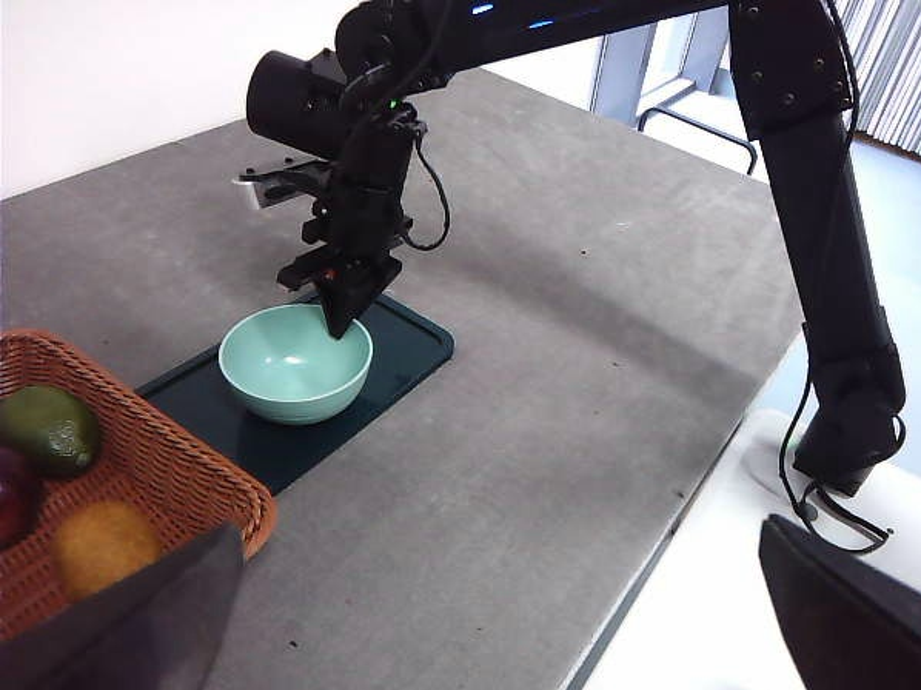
Distance of the yellow-brown fruit from the gripper fingertips? Answer in centimeters. -> 40.0 cm
does the basket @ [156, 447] fall within 80 cm of gripper tips -> yes
